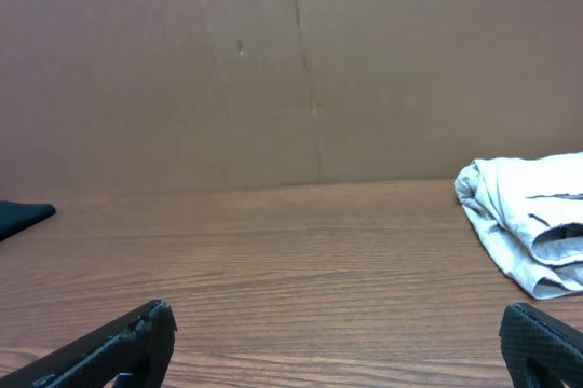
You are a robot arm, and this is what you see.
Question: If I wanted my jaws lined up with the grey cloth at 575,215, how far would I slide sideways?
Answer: Right by 248 mm

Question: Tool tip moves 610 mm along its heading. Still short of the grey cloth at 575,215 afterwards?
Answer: No

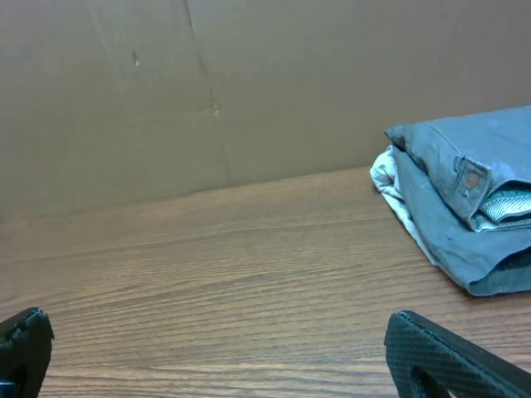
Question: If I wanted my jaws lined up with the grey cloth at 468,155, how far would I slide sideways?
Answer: Right by 242 mm

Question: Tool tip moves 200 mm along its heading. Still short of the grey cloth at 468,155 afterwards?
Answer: Yes

